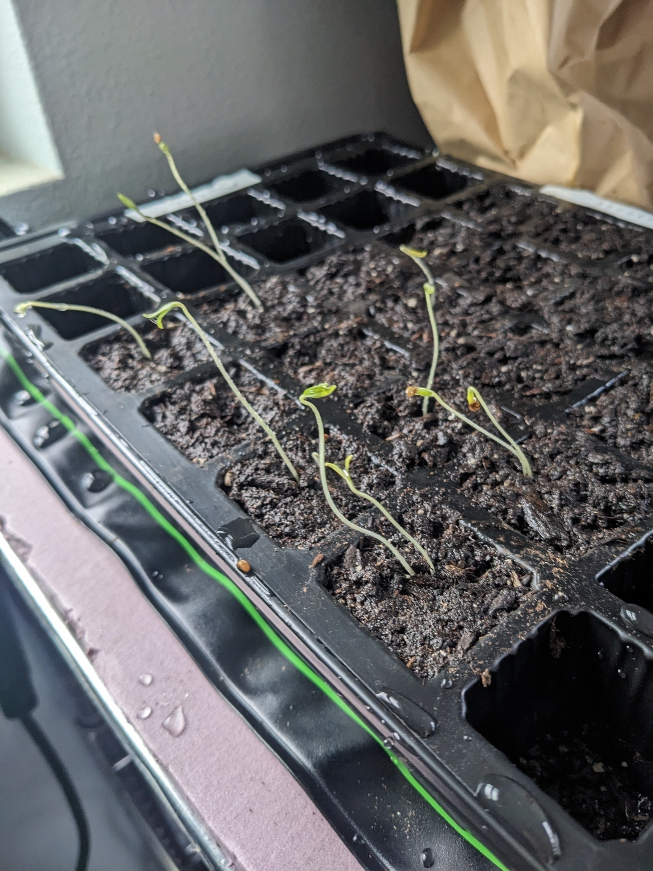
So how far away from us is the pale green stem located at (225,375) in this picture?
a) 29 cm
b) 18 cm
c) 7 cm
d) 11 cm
a)
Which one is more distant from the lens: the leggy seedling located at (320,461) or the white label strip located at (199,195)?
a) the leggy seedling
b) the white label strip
b)
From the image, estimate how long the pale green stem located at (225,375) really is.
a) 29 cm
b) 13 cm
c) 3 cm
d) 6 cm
d)
